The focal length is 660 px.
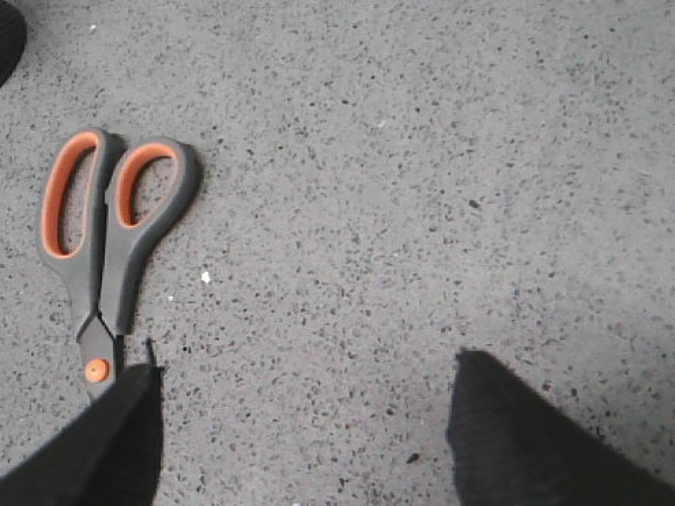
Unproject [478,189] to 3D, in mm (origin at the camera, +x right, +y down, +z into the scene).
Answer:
(57, -26, 271)

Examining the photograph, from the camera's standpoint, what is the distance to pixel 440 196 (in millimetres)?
274

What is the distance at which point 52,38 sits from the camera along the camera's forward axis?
14.36 inches

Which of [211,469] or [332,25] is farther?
[332,25]

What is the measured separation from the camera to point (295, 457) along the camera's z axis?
0.25m

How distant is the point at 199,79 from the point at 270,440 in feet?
0.59

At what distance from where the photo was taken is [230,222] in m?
0.29

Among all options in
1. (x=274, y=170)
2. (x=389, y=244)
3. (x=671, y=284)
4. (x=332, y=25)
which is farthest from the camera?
(x=332, y=25)

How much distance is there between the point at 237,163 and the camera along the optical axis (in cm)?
30.4

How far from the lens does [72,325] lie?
286 millimetres

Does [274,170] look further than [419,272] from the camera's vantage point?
Yes

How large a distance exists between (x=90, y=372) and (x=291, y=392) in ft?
0.28

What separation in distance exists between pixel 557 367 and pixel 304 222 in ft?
0.38

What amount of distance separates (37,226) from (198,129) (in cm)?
8.8

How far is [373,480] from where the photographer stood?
0.791ft

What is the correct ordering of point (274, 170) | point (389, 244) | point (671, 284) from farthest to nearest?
point (274, 170), point (389, 244), point (671, 284)

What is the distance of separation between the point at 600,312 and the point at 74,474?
20.6 cm

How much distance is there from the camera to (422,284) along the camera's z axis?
0.861 ft

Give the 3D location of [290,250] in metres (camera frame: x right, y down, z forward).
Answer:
(-0.020, -0.001, 0.282)

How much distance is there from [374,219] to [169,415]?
0.12 meters

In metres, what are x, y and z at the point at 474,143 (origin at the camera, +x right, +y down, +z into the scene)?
(0.057, -0.046, 0.279)

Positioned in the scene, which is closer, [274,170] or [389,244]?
[389,244]

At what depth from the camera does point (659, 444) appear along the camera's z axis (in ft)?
0.74
